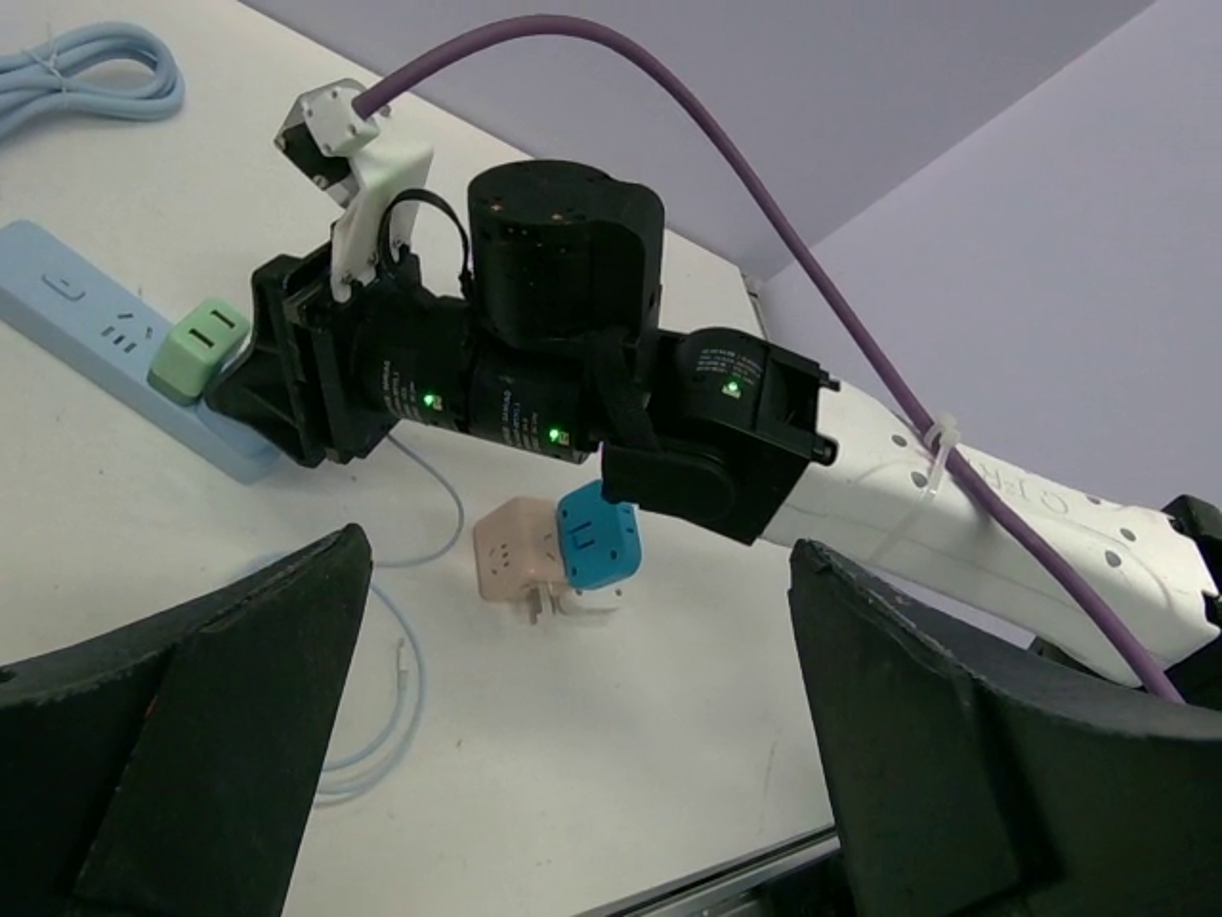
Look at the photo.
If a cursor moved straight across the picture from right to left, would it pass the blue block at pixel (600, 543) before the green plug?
yes

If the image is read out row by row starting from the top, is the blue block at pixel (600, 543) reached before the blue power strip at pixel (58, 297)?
no

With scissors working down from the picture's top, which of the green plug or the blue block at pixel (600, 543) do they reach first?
the green plug

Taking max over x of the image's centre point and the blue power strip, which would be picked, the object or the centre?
the centre

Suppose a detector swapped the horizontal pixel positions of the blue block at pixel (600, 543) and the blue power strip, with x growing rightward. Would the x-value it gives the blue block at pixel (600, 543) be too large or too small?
too small

